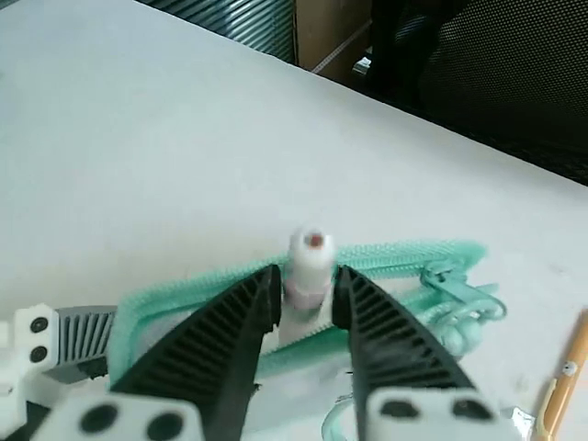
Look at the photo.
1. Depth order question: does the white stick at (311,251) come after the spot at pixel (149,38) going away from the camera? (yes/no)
No.
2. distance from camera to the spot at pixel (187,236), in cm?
About 37.1 centimeters.
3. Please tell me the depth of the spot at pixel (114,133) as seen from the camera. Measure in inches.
About 17.2 inches.
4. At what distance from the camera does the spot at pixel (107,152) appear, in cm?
About 42.0 centimeters.
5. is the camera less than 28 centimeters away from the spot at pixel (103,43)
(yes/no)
No.
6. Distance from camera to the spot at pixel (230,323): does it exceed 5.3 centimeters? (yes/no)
Yes.
